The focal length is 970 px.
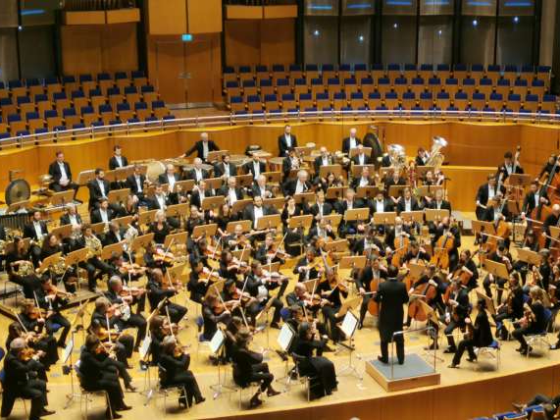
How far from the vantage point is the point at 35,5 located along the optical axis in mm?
25485

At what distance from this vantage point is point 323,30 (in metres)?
30.4

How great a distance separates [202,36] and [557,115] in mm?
10454

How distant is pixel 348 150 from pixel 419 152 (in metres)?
1.94

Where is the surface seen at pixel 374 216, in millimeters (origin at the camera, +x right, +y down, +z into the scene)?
(1838, 124, 18909)

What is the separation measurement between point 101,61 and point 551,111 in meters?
12.4

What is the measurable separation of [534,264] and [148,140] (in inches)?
408

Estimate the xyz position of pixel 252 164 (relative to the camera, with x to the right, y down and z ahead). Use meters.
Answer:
(-0.61, -1.02, 21.73)

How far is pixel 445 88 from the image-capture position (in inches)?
1053

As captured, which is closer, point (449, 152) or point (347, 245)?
point (347, 245)

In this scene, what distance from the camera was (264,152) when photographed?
22.9m

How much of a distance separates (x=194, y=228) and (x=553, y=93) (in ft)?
48.3

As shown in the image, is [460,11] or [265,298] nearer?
[265,298]

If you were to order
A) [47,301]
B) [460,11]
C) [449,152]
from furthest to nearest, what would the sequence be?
[460,11] > [449,152] > [47,301]

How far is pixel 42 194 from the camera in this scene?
20.2 m

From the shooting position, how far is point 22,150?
21.5 metres

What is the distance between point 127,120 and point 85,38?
4304mm

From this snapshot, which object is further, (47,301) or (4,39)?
(4,39)

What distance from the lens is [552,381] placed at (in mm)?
14761

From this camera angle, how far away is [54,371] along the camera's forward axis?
15084mm

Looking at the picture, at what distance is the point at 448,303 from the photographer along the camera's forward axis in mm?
15286

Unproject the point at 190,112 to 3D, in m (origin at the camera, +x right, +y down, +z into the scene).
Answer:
(-2.52, -2.76, 27.45)

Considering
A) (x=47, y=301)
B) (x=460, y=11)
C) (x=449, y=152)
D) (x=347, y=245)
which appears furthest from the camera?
(x=460, y=11)
